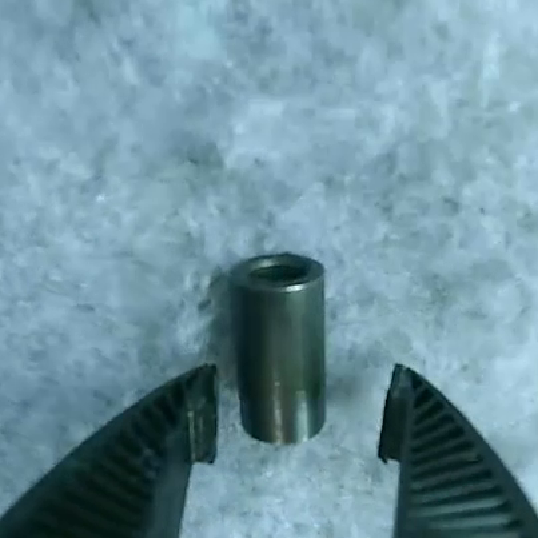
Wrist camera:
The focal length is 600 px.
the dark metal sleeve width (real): 1.8 cm.
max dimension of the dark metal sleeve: 3.9 cm.
